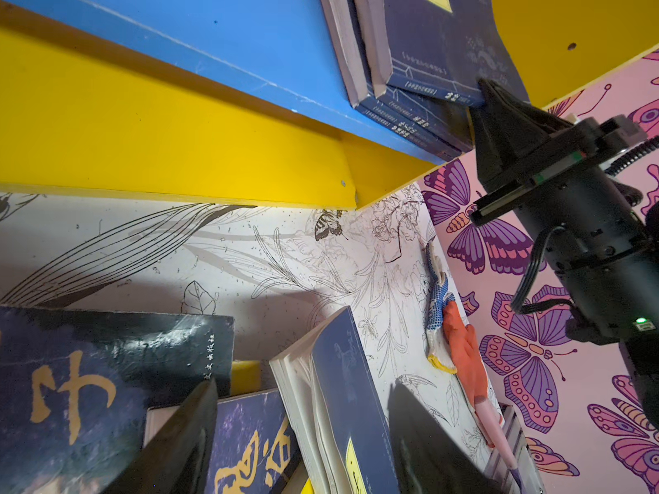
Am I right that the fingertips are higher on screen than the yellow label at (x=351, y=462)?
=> Yes
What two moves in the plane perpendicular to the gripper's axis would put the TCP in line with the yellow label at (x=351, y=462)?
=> Right: 37 mm / down: 128 mm
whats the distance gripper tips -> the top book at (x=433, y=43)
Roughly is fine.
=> Around 251 mm
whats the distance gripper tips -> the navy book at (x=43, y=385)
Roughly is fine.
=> Around 117 mm
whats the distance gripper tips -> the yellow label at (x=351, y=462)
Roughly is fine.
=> Around 141 mm
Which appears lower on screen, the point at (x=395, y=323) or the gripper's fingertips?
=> The gripper's fingertips
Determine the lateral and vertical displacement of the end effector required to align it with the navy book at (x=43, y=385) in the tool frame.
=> Left: 113 mm / down: 21 mm
